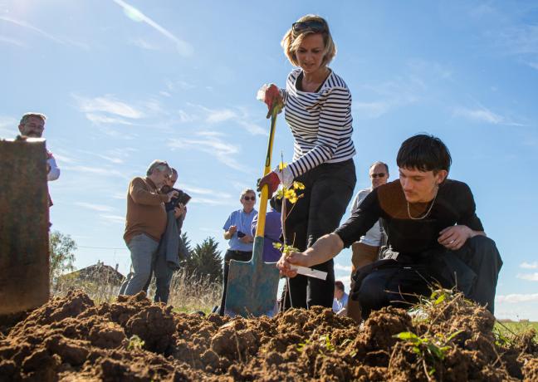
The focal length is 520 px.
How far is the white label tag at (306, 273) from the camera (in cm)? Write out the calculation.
Opposite edges: (290, 267), (327, 276)
True size ≈ 23.0 cm
Size in the image = √((327 - 290)² + (276 - 267)²) = 38 px
Distance = focal length × true size / size in the image = 520 × 23.0 / 38 = 314.7 cm
